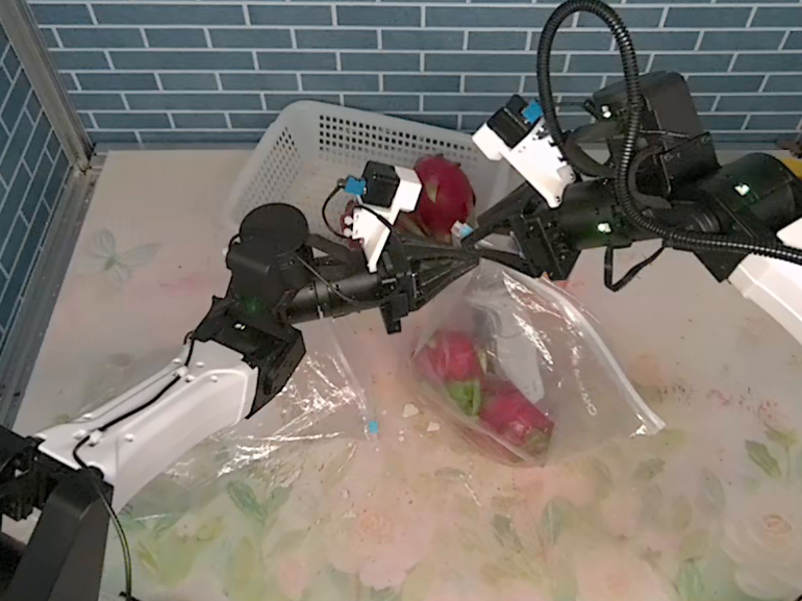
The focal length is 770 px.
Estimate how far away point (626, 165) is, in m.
0.558
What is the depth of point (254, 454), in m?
0.880
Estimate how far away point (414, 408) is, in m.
0.945
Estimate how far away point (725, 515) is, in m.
0.871
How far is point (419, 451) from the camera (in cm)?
91.7
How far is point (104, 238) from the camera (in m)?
1.125
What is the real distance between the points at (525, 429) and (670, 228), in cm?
37.4
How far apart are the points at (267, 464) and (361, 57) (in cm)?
57.9
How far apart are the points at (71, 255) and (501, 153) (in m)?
0.753
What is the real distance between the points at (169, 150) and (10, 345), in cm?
38.8
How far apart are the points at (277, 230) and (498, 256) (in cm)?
19.2
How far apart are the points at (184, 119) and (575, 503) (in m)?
0.820
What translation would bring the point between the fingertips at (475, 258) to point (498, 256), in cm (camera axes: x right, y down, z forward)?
1.6, -0.5, -5.7
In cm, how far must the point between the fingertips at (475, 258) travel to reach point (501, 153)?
13.6
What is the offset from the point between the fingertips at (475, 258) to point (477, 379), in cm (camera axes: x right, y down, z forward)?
1.0, 13.6, 9.8
